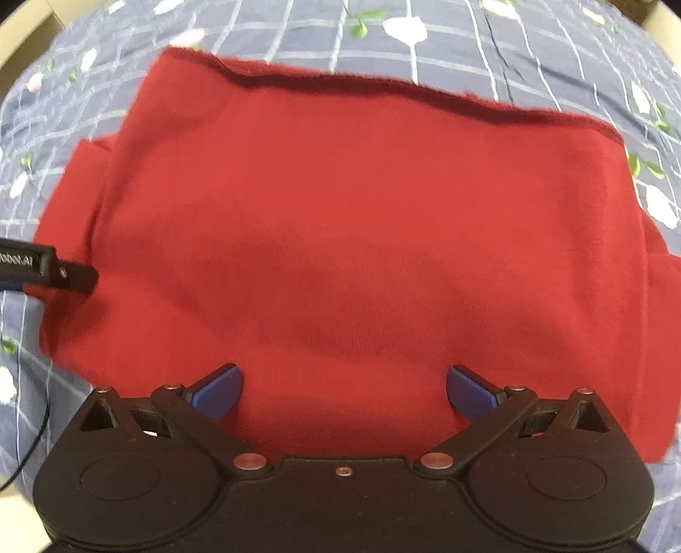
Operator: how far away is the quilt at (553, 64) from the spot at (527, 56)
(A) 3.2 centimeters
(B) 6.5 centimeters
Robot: A
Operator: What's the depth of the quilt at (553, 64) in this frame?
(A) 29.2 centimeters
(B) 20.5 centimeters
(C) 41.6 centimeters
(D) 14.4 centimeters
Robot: B
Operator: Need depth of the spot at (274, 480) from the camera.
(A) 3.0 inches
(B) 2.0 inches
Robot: B
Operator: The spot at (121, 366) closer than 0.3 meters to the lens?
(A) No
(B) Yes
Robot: B
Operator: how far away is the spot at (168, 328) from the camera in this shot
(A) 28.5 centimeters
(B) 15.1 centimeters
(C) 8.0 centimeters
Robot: B
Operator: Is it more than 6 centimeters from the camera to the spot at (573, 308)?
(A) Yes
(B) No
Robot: A
